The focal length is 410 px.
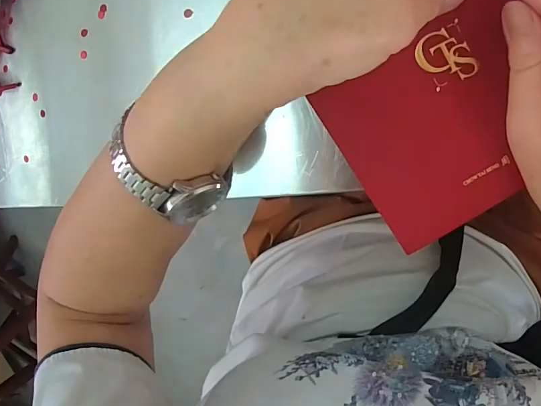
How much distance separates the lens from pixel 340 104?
7.91 inches

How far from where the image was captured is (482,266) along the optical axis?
0.309 meters

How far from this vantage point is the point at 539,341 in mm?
290

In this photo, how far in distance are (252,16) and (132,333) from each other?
191 mm

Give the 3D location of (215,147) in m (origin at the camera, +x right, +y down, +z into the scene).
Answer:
(-0.022, -0.022, 0.163)

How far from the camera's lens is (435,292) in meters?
0.292

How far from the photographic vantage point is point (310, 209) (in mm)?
376

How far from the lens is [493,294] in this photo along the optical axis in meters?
0.291

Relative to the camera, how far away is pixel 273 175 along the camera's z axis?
403 millimetres

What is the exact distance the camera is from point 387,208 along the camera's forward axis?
0.216m

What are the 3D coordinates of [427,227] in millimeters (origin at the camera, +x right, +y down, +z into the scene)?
(86, 14, 215)

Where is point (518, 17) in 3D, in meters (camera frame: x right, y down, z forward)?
(0.095, -0.074, 0.128)

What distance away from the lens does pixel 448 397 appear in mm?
183
